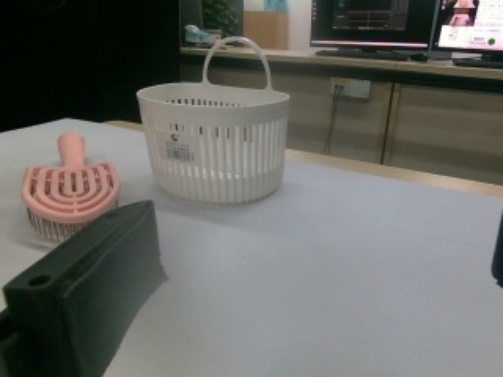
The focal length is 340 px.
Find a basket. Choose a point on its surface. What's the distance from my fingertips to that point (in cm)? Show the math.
Where the fingertips would meet: at (322, 207), depth ≈ 11.2 cm
Basket: at (216, 145), depth ≈ 31.2 cm
Ahead = object depth - fingertip depth = 31.2 - 11.2 = 20.0 cm
Right of the fingertips ≈ -8.1 cm
Down from the fingertips ≈ -4.5 cm
Distance = √(ahead² + right² + down²) = √(20.0² + (-8.1)² + (-4.5)²) = 22.0 cm
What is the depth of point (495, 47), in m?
1.483
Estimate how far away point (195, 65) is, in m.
1.447
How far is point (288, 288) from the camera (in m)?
0.237
